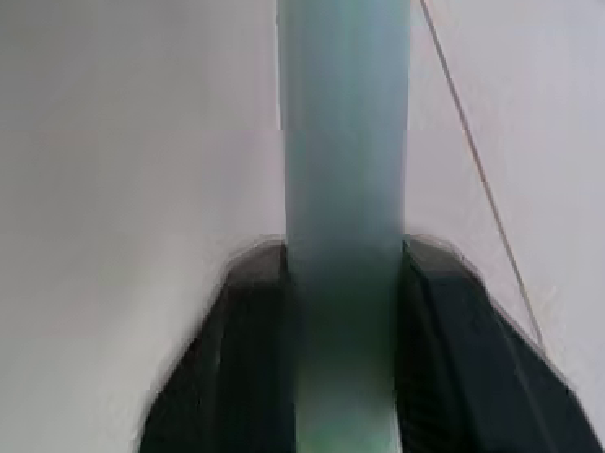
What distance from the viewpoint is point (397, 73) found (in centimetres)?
8.0

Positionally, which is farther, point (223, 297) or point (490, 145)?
point (490, 145)

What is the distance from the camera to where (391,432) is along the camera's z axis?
90mm

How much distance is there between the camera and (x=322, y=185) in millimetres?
80

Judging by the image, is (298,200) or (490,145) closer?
(298,200)

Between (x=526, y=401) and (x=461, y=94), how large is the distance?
225 mm

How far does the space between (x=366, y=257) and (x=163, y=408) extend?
0.103 feet

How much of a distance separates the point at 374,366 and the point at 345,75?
0.038 m

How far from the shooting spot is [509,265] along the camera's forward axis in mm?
270

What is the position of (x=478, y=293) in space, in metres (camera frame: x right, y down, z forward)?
(0.021, 0.008, 0.078)

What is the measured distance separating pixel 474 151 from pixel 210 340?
0.724 ft

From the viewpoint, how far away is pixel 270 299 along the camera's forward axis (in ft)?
0.252

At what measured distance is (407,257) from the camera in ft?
0.280

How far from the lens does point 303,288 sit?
83 millimetres

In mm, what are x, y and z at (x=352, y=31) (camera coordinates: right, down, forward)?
(6, -23, 76)

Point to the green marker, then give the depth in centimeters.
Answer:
(342,93), 7.7 centimeters

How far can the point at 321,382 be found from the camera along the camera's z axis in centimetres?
8.6
